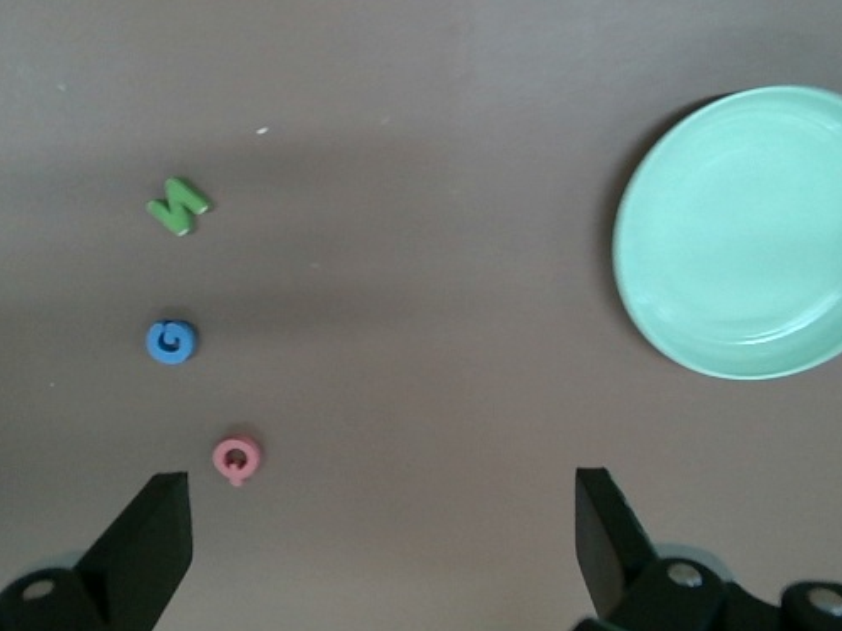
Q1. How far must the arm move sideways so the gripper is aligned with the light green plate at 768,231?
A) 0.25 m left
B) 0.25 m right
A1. B)

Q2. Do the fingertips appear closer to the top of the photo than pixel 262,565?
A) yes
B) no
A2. A)

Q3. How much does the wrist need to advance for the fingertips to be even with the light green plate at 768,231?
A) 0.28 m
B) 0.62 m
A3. A)

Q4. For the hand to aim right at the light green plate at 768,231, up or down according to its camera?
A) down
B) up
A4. B)

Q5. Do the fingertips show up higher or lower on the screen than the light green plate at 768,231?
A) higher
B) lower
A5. B)

